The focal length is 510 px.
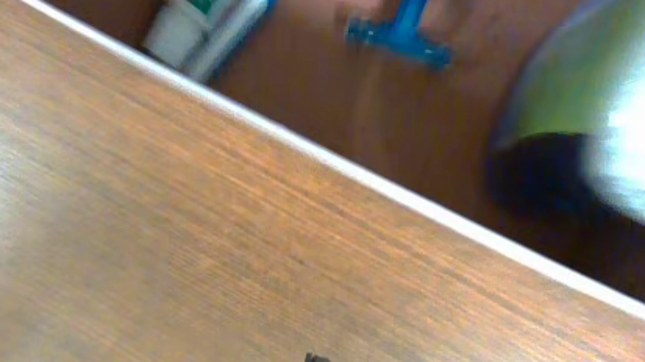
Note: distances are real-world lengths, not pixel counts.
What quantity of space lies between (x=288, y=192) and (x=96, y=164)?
89 millimetres

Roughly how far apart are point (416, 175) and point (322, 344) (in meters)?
0.081

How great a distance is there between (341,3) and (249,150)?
0.236ft

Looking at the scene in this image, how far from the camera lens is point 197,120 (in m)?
0.219

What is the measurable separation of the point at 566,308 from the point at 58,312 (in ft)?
0.720

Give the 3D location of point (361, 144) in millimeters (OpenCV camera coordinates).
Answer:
(16, -15, 215)

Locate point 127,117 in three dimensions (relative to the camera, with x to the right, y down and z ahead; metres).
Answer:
(-0.087, -0.028, 0.220)

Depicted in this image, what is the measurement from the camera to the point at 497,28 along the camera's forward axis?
214 mm

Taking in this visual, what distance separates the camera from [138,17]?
22.0 centimetres

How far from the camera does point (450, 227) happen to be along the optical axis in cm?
21.3

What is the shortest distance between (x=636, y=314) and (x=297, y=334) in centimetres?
13.4

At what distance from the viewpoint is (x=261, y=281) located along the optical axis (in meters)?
0.217

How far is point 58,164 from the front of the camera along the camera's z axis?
22.1 cm

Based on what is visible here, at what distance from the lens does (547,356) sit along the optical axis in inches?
8.32

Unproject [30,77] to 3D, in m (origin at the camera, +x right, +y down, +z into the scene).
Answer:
(-0.135, -0.048, 0.222)

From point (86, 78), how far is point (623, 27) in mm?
200

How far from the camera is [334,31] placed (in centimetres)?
21.6

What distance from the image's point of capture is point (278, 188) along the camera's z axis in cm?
21.7
